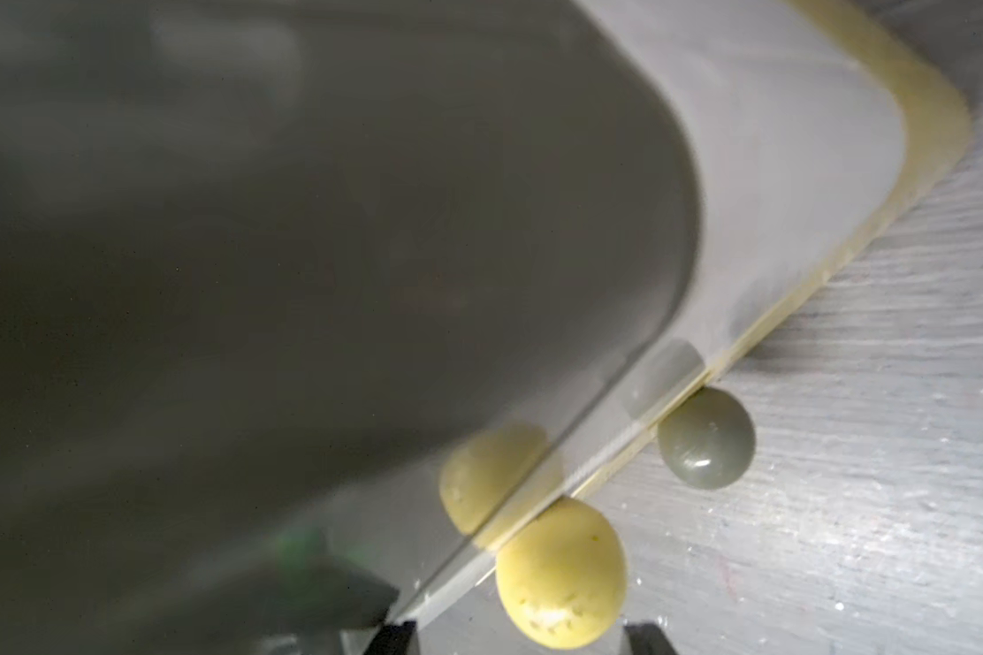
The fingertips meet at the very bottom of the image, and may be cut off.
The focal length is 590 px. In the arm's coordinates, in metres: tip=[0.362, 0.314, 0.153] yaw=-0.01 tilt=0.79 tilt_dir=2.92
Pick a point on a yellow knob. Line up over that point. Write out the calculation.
Yellow knob: pixel (560, 570)
Going straight down, the gripper lands at: (836, 386)
Offset right in the picture ≈ -0.014 m
Offset up in the picture ≈ -0.007 m
Picture right, in the arm's axes = (cos(yaw), sin(yaw)) = (cos(-0.01), sin(-0.01)) = (1.000, -0.010)
Picture up, in the arm's axes = (-sin(yaw), cos(yaw)) = (0.010, 1.000)
Move = offset right * picture right + offset up * picture up = -0.014 * (1.000, -0.010) + (-0.007) * (0.010, 1.000) = (-0.014, -0.007) m
Goal = tip + move = (0.362, 0.314) + (-0.014, -0.007) = (0.348, 0.307) m
Distance to move = sqrt((-0.014)^2 + (-0.007)^2) = 0.016 m
Lined up before moving (within 0.02 m)? 0.016 < 0.02, so yes
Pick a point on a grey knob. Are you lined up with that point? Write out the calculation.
Grey knob: pixel (705, 437)
Going straight down, the gripper lands at: (836, 386)
Offset right in the picture ≈ -0.019 m
Offset up in the picture ≈ -0.007 m
Picture right, in the arm's axes = (cos(yaw), sin(yaw)) = (cos(-0.01), sin(-0.01)) = (1.000, -0.010)
Picture up, in the arm's axes = (-sin(yaw), cos(yaw)) = (0.010, 1.000)
Move = offset right * picture right + offset up * picture up = -0.019 * (1.000, -0.010) + (-0.007) * (0.010, 1.000) = (-0.019, -0.007) m
Goal = tip + move = (0.362, 0.314) + (-0.019, -0.007) = (0.343, 0.307) m
Distance to move = sqrt((-0.019)^2 + (-0.007)^2) = 0.02025 m
Lined up (within 0.02 m)? 0.02025 >= 0.02, so no
